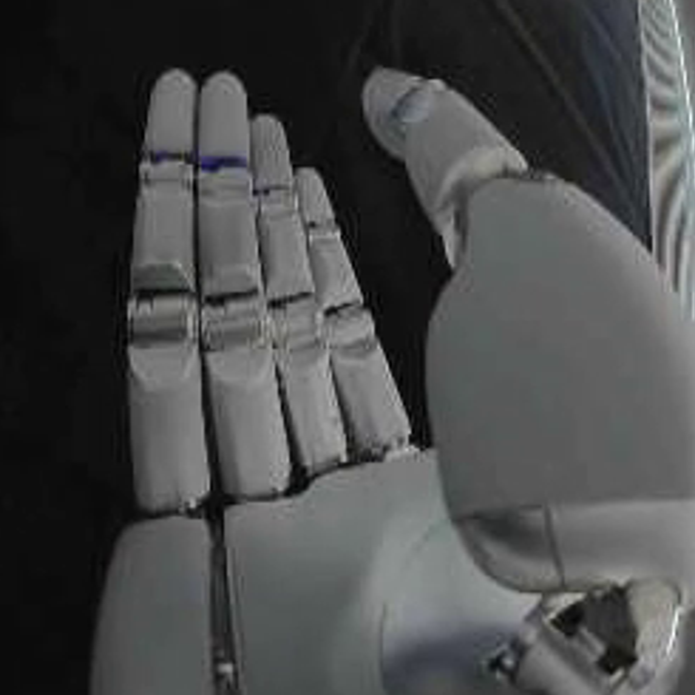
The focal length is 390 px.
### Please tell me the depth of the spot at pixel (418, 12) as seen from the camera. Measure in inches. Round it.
Its depth is about 24 in.

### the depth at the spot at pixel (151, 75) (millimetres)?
415 mm from the camera.

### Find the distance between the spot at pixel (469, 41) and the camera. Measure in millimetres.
Around 674 mm.

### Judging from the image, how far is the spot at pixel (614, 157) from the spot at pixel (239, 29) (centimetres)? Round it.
They're about 119 cm apart.

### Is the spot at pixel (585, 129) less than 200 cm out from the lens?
Yes

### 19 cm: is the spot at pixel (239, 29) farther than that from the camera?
Yes

